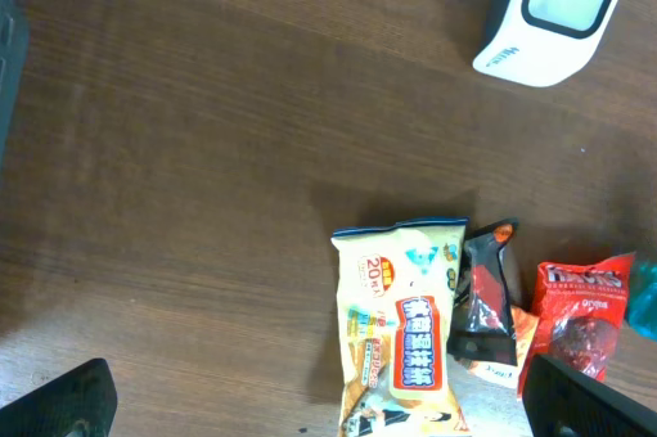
depth of the red snack packet at (580, 302) (meters) = 0.40
required lateral move for the red snack packet at (580, 302) = right
